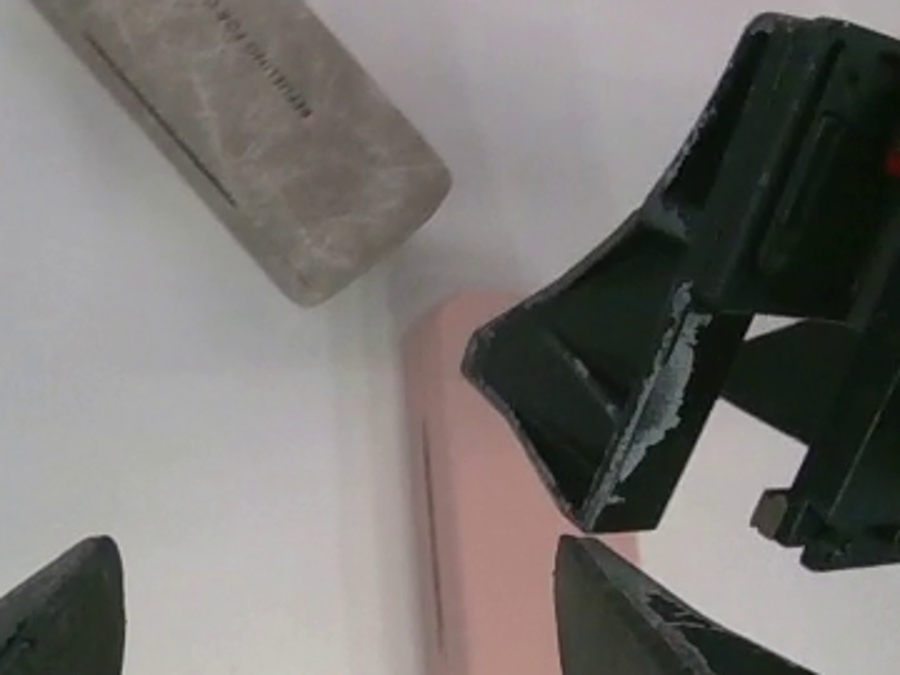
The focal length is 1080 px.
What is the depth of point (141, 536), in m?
0.327
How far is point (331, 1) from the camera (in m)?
0.417
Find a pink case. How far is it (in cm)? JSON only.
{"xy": [496, 528], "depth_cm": 34.1}
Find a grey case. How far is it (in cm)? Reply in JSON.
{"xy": [268, 116], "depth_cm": 34.9}
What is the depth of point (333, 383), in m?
0.367
